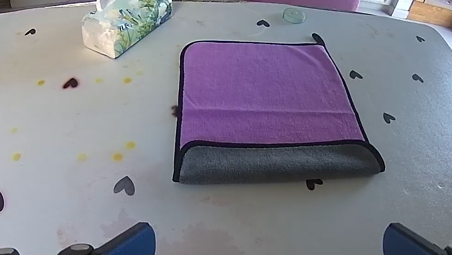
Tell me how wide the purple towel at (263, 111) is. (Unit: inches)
11.3
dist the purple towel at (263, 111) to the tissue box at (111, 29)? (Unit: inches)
11.4
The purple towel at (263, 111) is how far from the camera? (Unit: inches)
20.7
